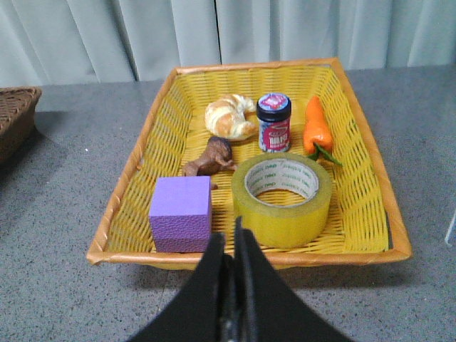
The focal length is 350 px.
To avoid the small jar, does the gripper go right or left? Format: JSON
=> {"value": "left"}
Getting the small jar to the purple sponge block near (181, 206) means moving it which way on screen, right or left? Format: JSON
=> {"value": "left"}
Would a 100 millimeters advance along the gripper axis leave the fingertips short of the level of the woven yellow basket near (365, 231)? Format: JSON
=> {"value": true}
